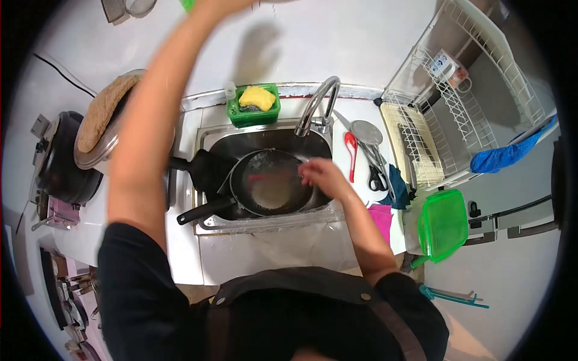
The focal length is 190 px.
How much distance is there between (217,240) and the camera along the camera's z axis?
18.24 inches

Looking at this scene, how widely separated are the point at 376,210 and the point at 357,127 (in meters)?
0.271

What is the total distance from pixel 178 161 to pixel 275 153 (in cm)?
43.1

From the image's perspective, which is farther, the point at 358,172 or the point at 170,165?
the point at 358,172

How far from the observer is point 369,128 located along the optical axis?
21.62 inches

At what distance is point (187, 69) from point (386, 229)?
58.4 centimetres

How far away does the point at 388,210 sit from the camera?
504 millimetres

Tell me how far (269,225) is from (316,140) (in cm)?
32.7

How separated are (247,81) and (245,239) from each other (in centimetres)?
47.5

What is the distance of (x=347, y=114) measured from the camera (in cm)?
104.9

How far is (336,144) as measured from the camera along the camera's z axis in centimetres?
56.3

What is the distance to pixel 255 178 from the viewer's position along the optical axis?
70.8 centimetres

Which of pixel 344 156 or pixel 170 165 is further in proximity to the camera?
pixel 344 156

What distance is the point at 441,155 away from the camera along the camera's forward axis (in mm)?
517

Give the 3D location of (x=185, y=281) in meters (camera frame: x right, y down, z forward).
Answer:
(-0.280, 0.283, 0.416)

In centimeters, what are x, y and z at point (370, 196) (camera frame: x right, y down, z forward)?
(26.1, 4.3, 51.0)

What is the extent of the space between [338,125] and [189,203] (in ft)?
1.750

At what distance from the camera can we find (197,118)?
573 millimetres

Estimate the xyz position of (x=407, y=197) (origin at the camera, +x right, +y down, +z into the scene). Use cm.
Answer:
(41.9, 5.2, 52.1)

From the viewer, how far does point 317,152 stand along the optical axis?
640mm
